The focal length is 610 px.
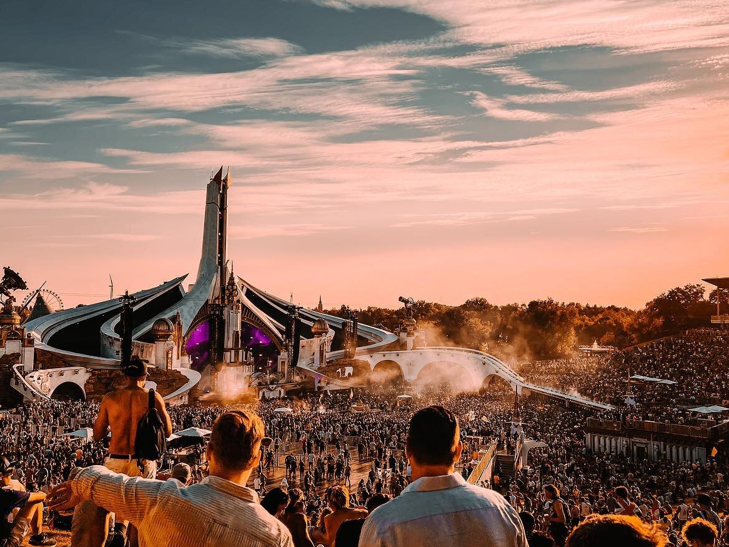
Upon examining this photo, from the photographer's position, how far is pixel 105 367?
40281 millimetres

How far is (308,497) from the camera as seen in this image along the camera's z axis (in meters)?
17.1

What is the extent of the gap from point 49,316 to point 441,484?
185 ft

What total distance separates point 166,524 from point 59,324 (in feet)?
176

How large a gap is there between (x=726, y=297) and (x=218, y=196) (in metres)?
57.7

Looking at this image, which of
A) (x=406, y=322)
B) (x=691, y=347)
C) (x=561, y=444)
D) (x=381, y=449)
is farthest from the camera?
(x=406, y=322)

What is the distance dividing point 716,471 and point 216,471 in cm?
2667

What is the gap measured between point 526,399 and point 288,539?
48996 mm

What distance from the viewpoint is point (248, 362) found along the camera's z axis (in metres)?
47.7

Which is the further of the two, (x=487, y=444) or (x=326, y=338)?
(x=326, y=338)

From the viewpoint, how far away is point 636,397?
128 ft

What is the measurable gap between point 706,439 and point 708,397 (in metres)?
7.80

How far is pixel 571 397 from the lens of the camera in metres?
43.9

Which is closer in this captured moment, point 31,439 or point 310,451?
point 31,439

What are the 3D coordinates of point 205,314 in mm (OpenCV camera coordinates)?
(-13967, 3637, 53356)

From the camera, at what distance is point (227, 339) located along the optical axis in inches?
1901

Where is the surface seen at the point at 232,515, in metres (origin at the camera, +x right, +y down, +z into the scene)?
(-0.52, 0.95, 2.40)

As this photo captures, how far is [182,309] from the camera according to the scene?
53792 mm

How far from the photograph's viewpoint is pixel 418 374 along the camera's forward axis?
5956cm

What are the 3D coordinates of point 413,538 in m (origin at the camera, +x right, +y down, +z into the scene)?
(0.18, 0.95, 2.21)

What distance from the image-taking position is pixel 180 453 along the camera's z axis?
19566 mm

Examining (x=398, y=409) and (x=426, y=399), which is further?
(x=426, y=399)

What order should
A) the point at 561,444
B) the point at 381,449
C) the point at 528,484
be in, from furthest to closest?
the point at 561,444, the point at 381,449, the point at 528,484
